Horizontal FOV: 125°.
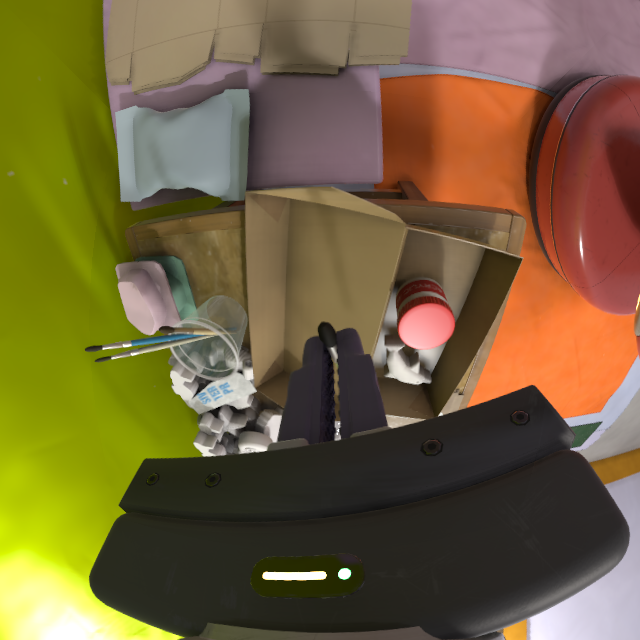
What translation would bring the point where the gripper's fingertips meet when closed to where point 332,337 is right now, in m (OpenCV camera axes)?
(-0.002, -0.007, -0.019)

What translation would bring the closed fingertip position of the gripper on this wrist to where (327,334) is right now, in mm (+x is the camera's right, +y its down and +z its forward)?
(-4, -9, -21)

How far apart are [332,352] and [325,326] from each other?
0.068 ft

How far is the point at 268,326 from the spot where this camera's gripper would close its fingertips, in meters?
0.149

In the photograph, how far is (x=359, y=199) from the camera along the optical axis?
161 millimetres

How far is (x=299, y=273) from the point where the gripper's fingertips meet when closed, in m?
0.122

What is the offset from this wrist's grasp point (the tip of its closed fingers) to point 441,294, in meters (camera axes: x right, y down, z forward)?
(0.093, -0.036, 0.077)

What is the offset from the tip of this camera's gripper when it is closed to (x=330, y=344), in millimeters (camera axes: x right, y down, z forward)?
(-3, -4, -15)

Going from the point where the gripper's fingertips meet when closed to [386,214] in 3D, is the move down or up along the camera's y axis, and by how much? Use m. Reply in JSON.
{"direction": "up", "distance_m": 0.081}

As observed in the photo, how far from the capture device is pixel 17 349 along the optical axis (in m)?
0.160

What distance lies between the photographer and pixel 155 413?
367 mm

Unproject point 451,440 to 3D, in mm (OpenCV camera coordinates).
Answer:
(27, 25, 53)

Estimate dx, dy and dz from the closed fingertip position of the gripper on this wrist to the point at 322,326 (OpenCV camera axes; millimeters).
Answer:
(-7, -12, -23)

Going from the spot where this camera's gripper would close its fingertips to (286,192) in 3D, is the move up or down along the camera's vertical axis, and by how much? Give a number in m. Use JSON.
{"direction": "up", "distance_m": 0.098}

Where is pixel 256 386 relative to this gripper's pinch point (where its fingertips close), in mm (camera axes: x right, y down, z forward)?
(-80, 61, 173)

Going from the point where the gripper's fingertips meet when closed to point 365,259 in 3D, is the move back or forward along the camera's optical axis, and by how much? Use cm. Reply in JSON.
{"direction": "forward", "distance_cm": 6.0}

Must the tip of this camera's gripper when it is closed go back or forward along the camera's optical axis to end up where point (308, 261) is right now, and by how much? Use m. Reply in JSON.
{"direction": "forward", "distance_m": 0.093}

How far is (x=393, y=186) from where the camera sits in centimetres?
47.9
